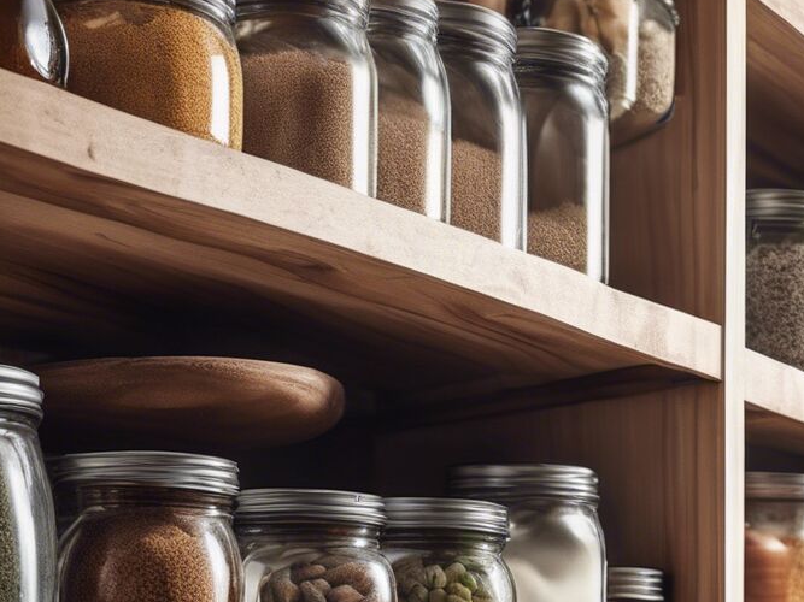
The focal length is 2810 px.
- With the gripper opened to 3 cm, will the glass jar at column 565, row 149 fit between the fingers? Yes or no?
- No.
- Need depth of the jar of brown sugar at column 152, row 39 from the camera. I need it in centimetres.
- It's roughly 136.0 cm from the lens.
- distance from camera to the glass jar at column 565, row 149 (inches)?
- 63.5 in.
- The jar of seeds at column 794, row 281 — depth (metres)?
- Depth: 1.854 m.
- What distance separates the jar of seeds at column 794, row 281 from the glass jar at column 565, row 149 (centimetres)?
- I get 29.1 cm.
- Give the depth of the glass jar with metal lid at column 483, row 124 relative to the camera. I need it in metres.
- 1.548 m, roughly.
